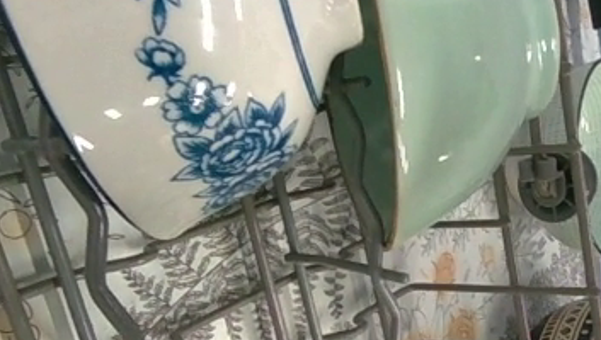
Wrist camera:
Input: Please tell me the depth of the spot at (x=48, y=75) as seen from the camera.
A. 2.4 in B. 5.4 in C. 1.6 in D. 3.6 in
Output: B.
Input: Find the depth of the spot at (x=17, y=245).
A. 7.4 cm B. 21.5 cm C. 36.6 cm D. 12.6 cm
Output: B.
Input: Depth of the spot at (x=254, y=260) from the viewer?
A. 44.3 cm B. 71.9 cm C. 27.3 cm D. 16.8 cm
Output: C.
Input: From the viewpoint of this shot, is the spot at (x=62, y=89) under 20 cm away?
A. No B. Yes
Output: B.
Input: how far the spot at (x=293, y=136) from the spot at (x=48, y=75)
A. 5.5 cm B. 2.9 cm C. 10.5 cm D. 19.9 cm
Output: A.
